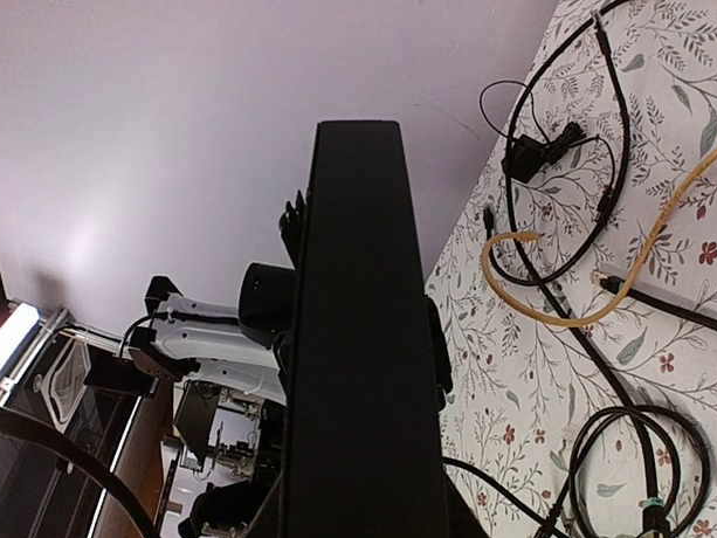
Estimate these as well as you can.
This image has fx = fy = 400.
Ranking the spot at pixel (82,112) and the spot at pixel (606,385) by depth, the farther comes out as the spot at pixel (82,112).
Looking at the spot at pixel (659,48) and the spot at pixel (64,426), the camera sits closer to the spot at pixel (659,48).
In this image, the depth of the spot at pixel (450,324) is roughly 55.0 cm.
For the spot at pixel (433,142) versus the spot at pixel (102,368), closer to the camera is the spot at pixel (433,142).
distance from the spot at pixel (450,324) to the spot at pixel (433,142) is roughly 28.9 cm
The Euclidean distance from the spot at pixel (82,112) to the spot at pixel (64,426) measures 400.9 cm.
